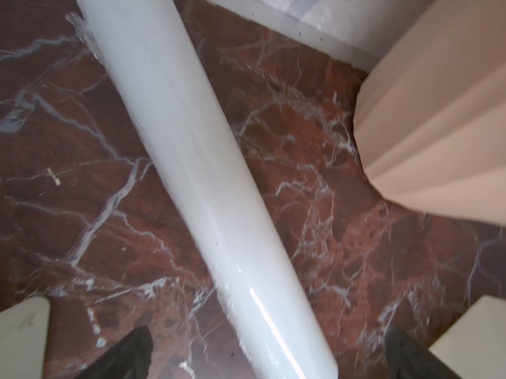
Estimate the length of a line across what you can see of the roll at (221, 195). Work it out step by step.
Actual size: about 5.4 cm
Edges: (180, 215), (254, 181)
Size in pixels = sqrt((254 - 180)^2 + (215 - 181)^2) = 81 px
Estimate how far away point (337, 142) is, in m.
0.236
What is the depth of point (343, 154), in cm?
23.8
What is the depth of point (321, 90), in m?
0.231
